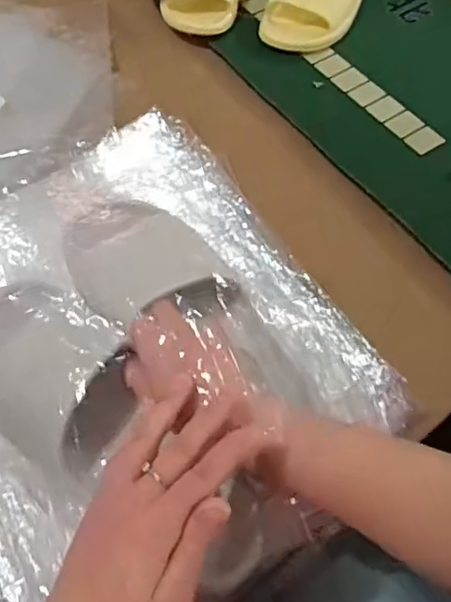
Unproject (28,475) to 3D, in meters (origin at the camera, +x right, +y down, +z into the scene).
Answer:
(-0.152, 0.133, 0.465)

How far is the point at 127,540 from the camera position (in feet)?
1.08

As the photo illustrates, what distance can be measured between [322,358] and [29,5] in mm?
649

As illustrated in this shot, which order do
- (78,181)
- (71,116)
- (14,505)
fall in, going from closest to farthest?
(14,505)
(78,181)
(71,116)

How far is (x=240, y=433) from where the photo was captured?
371 millimetres

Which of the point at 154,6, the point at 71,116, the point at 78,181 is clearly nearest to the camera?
the point at 78,181

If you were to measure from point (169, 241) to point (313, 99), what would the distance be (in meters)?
0.35

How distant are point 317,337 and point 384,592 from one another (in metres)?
0.24

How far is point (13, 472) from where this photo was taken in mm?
465

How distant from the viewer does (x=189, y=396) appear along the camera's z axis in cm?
39.2

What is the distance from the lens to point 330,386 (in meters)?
0.51

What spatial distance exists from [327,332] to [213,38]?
0.45m

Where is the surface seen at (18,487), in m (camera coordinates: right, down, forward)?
(-0.160, 0.143, 0.464)

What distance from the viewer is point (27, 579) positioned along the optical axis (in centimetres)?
44.1

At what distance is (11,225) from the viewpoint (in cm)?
57.1

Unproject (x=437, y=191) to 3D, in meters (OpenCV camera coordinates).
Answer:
(0.230, -0.121, 0.666)

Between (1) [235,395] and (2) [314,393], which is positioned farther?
(2) [314,393]

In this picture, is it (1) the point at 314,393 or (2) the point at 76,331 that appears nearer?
(2) the point at 76,331

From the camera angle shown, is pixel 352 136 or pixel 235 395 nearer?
pixel 235 395

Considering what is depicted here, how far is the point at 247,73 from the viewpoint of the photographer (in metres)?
0.74

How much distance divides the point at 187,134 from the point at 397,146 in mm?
238

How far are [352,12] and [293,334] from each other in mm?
475

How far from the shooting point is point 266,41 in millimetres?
755
